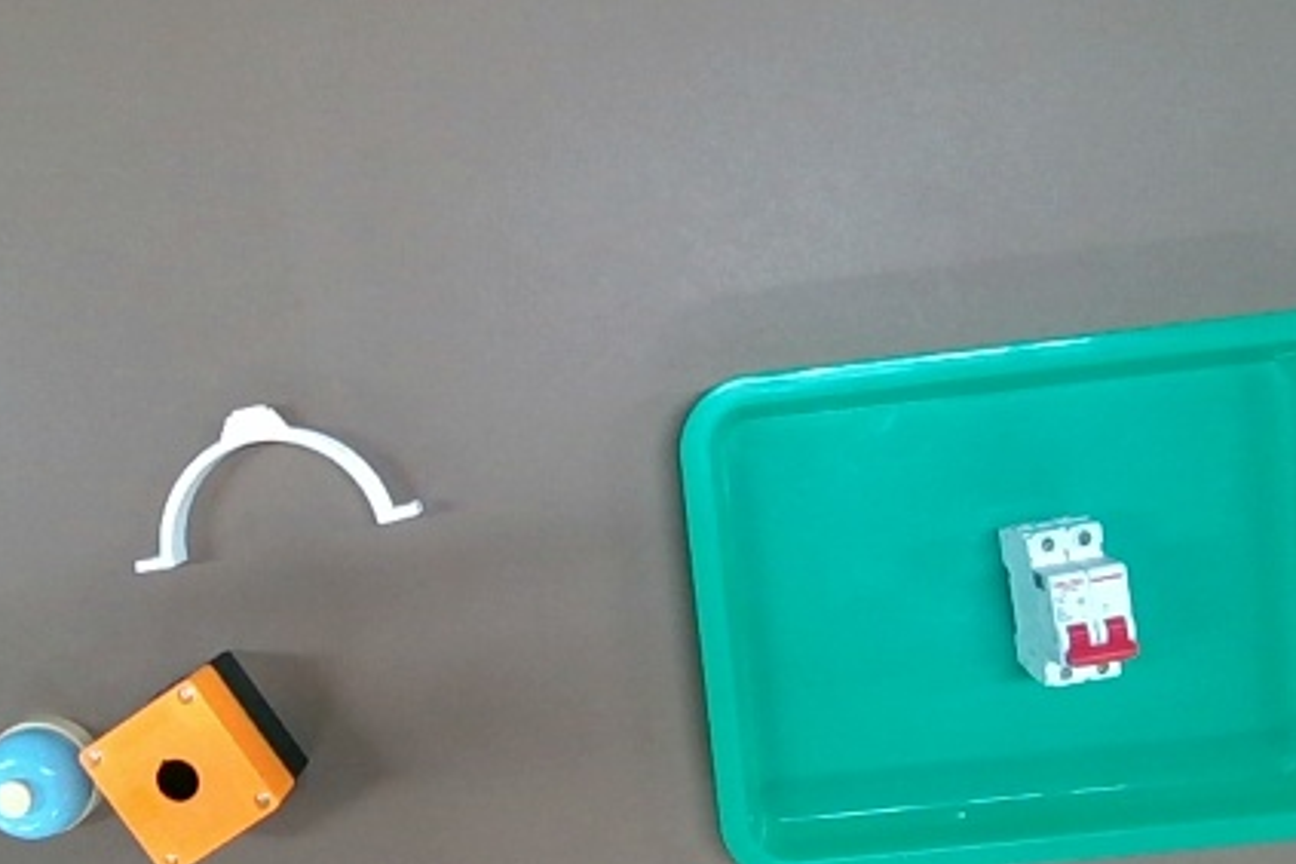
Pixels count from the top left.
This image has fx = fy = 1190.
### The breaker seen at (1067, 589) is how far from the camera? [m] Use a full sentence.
From the viewpoint of this photo, the breaker seen at (1067, 589) is 0.543 meters away.

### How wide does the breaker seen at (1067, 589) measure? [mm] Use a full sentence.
Width-wise, the breaker seen at (1067, 589) comes in at 57 millimeters.

